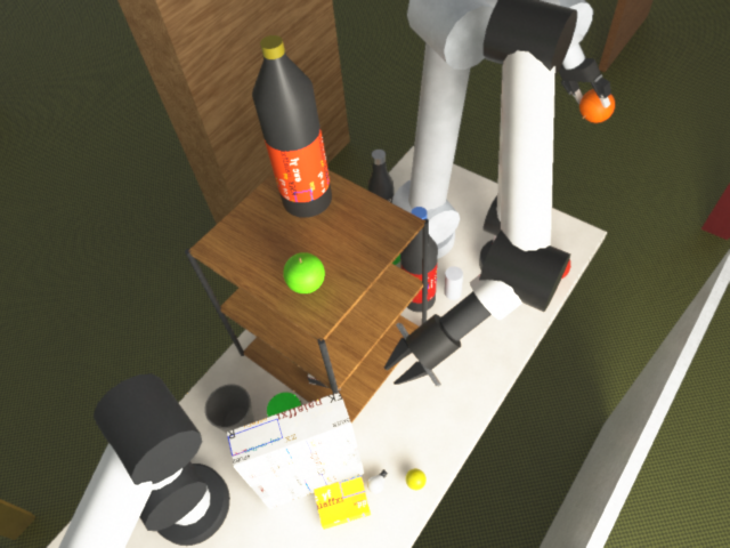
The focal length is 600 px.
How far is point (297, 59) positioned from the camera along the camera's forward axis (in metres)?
2.374

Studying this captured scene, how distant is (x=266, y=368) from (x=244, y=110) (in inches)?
50.78

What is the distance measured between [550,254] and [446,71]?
42.0cm

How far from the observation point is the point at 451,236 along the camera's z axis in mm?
1415

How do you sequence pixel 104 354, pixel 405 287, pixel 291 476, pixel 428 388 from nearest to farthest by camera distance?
1. pixel 291 476
2. pixel 405 287
3. pixel 428 388
4. pixel 104 354

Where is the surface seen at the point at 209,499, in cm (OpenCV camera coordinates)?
(-28.9, 41.8, 111.4)

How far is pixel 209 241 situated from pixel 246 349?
1.230 ft

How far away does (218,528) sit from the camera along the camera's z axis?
110.9 cm

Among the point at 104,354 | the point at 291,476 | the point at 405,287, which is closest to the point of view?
the point at 291,476

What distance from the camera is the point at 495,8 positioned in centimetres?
78.2

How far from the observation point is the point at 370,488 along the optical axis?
111.6cm

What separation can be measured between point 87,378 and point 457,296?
169.4 cm

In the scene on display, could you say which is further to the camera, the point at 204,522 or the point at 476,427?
the point at 476,427

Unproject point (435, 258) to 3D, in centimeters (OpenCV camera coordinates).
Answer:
(14.1, -3.1, 120.5)

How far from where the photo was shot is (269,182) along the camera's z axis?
1081mm

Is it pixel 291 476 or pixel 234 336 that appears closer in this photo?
pixel 291 476

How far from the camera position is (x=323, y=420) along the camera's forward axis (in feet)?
3.081

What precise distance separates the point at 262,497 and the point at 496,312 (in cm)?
55.4

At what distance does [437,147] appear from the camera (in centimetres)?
117.5

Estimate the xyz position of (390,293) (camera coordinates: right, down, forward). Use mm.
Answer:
(49, 38, 1150)

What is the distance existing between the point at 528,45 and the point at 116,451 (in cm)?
77.8

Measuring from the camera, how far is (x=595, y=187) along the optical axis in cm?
272.5
